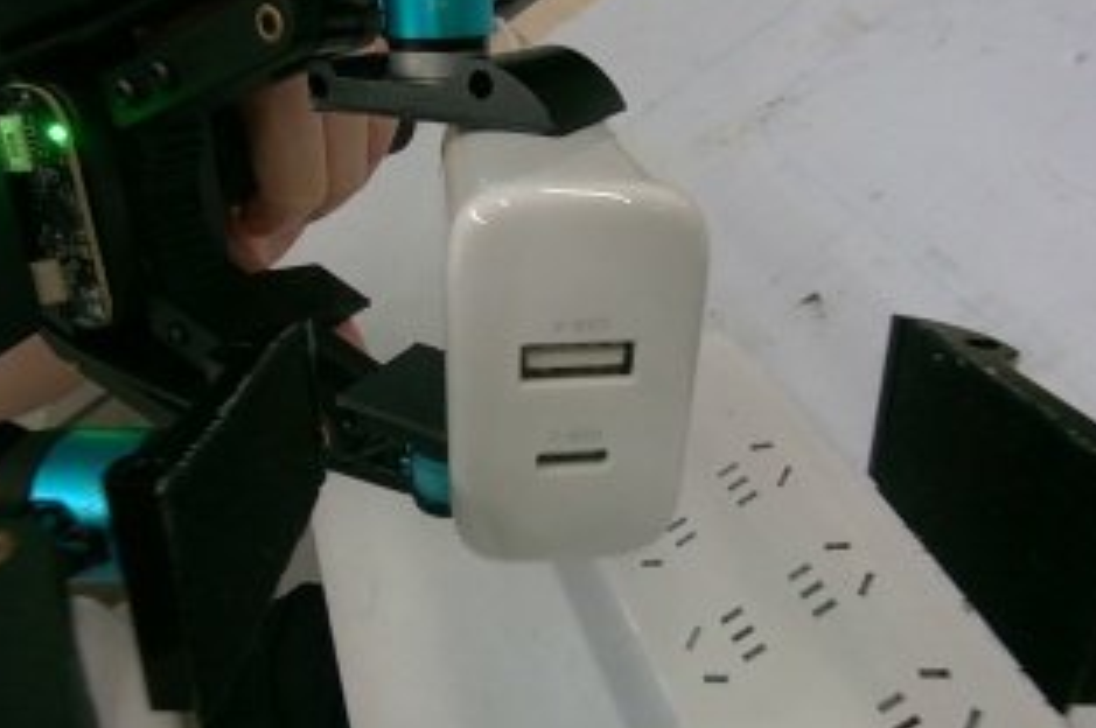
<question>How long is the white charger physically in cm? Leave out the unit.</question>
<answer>5.7</answer>
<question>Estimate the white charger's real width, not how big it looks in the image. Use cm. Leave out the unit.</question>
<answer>3.1</answer>
